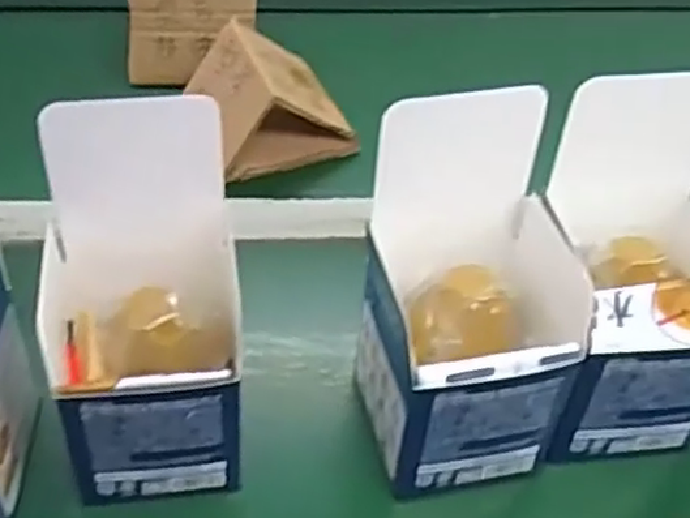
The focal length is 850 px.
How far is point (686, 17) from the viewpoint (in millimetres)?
850

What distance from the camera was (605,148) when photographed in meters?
0.427

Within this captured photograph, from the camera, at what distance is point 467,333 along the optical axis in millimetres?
420

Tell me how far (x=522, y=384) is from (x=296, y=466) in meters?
0.136

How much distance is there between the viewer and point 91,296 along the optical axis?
41.0cm

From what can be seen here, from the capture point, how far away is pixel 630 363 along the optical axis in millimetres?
413

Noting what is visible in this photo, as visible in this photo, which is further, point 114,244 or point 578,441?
point 578,441

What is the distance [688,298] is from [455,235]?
0.387 ft

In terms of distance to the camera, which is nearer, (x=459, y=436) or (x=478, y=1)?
(x=459, y=436)

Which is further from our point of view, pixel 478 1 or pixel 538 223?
pixel 478 1

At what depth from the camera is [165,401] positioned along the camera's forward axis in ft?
1.235

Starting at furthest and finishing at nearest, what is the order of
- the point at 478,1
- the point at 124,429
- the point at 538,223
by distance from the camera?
the point at 478,1 → the point at 538,223 → the point at 124,429

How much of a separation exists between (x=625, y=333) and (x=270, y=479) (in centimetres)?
19.5

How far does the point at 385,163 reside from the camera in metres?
0.392

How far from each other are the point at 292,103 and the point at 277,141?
0.037 m

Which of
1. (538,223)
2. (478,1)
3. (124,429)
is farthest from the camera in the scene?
(478,1)

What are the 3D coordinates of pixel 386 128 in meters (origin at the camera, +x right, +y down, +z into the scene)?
(0.019, -0.059, 0.379)

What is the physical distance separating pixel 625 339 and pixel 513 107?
0.130 m

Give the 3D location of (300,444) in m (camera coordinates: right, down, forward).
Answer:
(-0.025, 0.100, 0.468)

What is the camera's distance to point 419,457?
16.63 inches

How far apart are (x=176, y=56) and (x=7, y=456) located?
1.208 ft

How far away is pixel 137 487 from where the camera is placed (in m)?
0.426

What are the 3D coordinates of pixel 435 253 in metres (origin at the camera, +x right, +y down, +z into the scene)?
(0.045, -0.003, 0.436)
